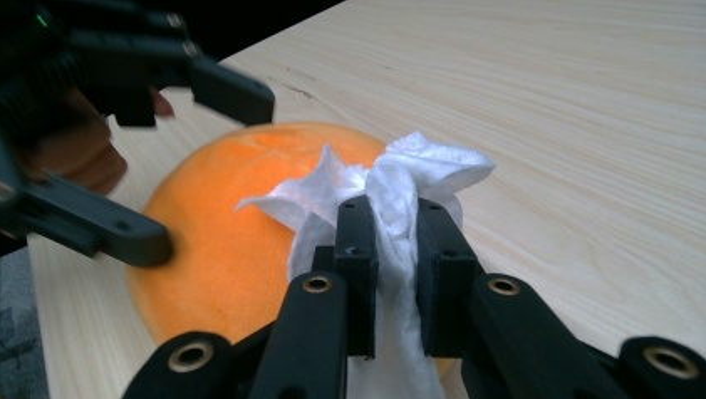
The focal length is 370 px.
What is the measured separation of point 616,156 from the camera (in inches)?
8.91

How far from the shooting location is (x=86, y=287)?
0.774 feet

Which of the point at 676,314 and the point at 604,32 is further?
the point at 604,32

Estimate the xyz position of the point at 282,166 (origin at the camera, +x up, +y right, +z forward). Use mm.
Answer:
(11, -23, 122)

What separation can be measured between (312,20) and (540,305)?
1.798 feet

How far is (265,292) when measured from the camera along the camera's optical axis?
96 millimetres

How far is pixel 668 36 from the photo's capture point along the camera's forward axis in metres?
0.312

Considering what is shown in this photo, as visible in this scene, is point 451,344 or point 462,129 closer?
point 451,344

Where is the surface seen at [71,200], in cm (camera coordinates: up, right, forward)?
(0.0, -8.6, 11.0)

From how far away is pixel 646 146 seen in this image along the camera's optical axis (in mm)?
227

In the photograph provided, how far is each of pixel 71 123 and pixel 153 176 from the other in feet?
0.538

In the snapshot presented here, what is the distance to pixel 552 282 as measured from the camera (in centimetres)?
17.7

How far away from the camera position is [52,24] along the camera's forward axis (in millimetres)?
143

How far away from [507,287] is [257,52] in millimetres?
487

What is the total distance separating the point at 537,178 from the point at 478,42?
20.9cm

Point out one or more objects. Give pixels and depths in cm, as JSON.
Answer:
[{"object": "white wipe", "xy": [399, 188], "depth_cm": 9.5}]

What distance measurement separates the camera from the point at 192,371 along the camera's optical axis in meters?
0.052
